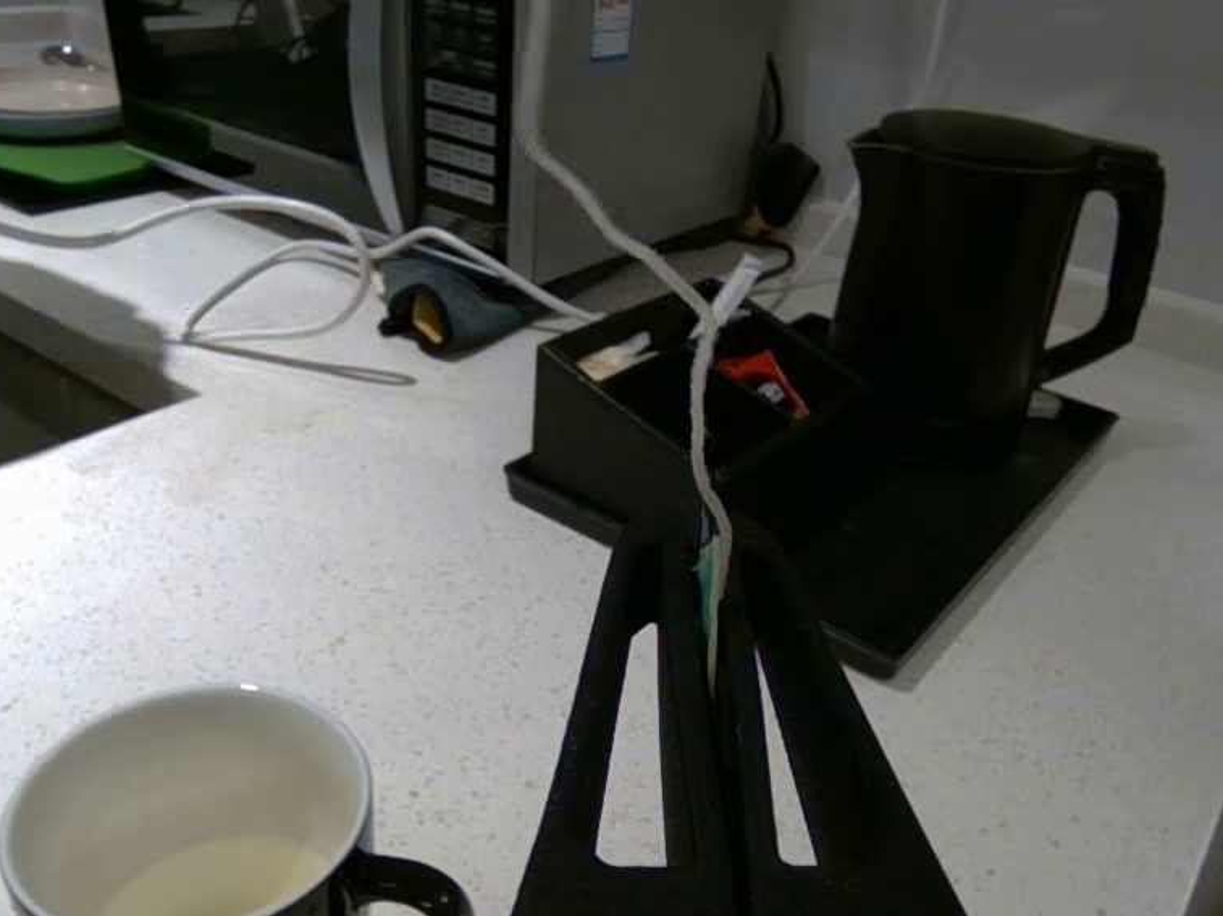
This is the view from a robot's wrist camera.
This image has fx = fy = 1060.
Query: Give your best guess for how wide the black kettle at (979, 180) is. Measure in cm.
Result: 17.6 cm
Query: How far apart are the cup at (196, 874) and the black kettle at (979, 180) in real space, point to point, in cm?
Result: 49.8 cm
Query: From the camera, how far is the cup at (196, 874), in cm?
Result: 31.7 cm
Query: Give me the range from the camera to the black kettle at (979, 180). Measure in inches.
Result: 21.8 in
